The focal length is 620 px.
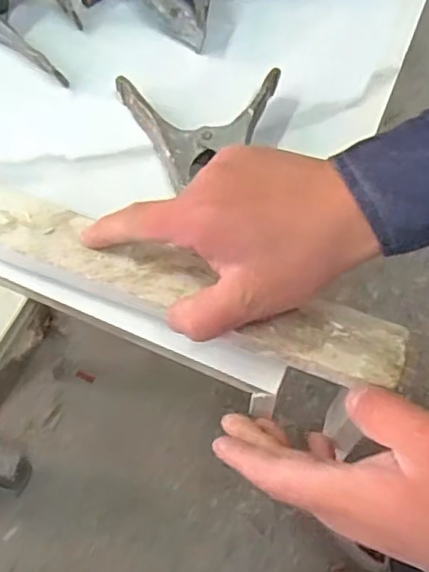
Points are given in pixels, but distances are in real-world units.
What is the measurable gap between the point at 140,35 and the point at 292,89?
131 millimetres

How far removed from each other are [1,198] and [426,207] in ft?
0.814

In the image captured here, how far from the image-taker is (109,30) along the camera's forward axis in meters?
0.497

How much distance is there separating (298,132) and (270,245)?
19.1 cm

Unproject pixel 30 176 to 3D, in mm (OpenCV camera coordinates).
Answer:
(-128, -76, 421)

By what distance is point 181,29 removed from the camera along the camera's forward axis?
47.7cm

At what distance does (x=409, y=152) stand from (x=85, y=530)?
39.85 inches

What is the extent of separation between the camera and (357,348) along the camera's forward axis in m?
0.351

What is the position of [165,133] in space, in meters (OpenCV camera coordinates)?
(-0.034, -0.103, 0.417)

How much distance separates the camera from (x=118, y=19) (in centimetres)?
50.3

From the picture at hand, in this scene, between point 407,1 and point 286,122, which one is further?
point 407,1

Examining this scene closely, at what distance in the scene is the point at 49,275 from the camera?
1.200 ft

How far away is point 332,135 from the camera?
473mm

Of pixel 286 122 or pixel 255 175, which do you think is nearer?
pixel 255 175

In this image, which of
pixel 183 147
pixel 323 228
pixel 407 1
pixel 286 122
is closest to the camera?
pixel 323 228

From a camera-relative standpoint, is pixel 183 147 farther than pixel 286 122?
No

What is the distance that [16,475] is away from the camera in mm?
1025

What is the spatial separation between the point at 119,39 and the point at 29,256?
0.229 m

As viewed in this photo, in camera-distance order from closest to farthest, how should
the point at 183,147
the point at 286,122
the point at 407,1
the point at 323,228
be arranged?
1. the point at 323,228
2. the point at 183,147
3. the point at 286,122
4. the point at 407,1

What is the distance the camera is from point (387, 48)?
0.520 metres

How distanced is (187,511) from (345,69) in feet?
2.846

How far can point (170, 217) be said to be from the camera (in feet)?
1.050

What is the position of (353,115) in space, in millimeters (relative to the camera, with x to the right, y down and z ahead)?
(106, -131, 481)
